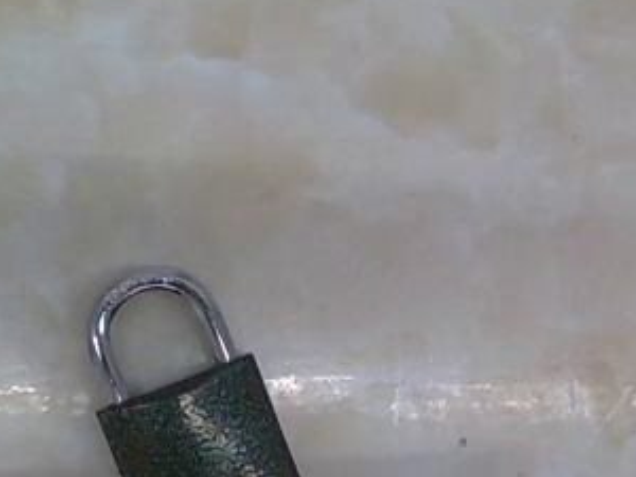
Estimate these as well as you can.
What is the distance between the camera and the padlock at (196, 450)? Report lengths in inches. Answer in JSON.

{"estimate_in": 6.1}

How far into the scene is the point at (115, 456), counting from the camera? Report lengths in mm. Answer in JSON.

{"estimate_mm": 153}

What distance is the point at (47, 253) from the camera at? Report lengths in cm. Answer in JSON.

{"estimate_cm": 16.4}

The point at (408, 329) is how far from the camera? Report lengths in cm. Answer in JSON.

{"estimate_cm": 17.9}

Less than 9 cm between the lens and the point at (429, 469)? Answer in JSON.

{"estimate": false}

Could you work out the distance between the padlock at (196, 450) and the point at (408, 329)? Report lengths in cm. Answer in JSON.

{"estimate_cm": 5.3}

